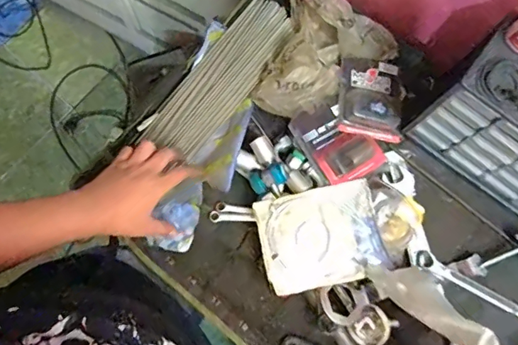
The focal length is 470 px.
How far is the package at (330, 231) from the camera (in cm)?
64.3
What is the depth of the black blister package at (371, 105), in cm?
72.5
